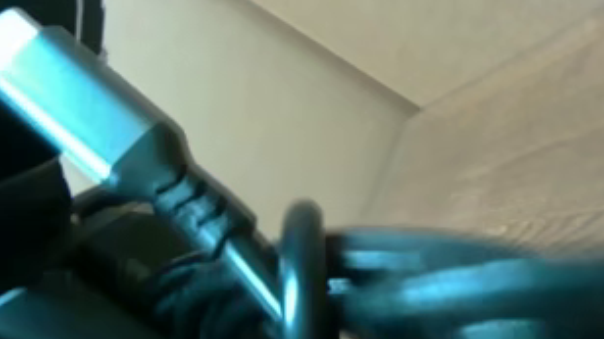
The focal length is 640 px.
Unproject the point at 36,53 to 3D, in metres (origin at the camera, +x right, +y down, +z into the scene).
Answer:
(-0.041, -0.018, 0.106)

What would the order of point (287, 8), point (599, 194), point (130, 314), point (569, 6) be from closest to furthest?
point (130, 314) → point (599, 194) → point (569, 6) → point (287, 8)

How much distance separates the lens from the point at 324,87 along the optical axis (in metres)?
1.139

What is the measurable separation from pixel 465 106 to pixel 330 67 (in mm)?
314

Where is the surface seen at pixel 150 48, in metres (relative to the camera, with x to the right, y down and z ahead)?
(-0.245, -0.196, 1.088)

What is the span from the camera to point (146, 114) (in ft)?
0.328

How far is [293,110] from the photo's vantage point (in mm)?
1120

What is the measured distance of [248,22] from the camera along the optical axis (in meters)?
1.130

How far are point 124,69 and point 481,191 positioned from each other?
0.629 metres

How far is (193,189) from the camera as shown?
102mm

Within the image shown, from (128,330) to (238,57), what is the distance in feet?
3.350

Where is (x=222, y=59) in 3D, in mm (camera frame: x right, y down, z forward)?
(-130, -182, 1110)

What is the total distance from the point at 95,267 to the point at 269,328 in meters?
0.043

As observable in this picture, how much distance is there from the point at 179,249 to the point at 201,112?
37.78 inches

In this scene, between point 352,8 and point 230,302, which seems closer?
point 230,302

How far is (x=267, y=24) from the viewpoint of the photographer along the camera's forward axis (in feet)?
3.728

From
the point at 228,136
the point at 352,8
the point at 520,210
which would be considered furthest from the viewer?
the point at 228,136

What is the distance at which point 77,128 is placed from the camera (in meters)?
0.102

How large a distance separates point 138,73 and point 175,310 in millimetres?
999

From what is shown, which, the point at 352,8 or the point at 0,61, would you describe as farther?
the point at 352,8

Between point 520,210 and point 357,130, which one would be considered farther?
point 357,130

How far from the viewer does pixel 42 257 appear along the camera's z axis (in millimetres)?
140

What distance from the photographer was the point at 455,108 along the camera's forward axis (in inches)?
36.86
